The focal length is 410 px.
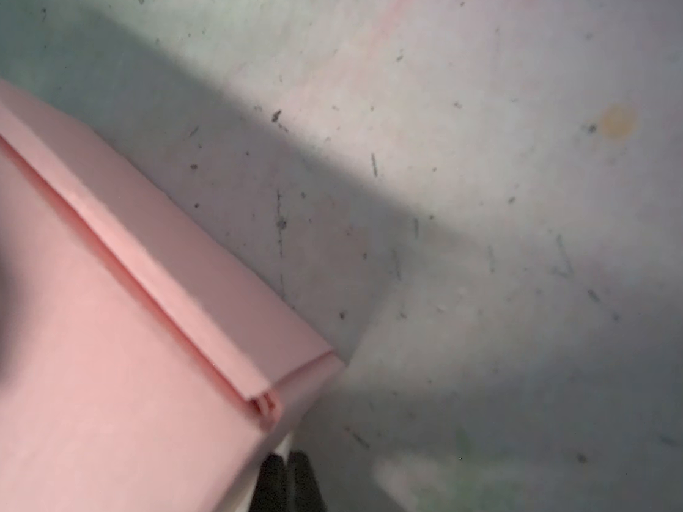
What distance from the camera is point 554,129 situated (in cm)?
9.4

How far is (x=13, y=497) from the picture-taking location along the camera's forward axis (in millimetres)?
71

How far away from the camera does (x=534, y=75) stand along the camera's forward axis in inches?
3.76

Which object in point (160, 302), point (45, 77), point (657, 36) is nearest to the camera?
point (160, 302)

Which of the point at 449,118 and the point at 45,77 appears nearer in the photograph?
the point at 449,118

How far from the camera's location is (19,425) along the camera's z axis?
71 millimetres

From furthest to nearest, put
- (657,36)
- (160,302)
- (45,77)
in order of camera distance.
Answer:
(45,77)
(657,36)
(160,302)

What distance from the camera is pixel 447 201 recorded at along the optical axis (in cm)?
9.8

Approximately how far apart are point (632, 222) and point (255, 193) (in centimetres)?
8.2

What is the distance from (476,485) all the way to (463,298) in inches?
1.45

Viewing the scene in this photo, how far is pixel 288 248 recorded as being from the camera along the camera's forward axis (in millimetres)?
106

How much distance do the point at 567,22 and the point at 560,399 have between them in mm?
74

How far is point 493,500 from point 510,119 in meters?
0.076

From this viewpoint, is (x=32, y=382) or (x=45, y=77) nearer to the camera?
(x=32, y=382)

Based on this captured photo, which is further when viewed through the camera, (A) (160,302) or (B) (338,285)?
(B) (338,285)

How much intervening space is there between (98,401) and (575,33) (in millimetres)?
117

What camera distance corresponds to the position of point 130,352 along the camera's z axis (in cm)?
6.7

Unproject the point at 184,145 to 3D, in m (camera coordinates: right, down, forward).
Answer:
(-0.046, -0.030, 0.114)

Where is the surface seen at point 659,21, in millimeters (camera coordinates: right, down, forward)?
(62, -44, 91)

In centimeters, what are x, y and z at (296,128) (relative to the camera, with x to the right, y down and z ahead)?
(-1.2, -3.1, 10.7)

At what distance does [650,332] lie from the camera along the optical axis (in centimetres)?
9.0

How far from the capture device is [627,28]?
0.092 meters

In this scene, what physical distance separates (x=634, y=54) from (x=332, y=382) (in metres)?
0.091
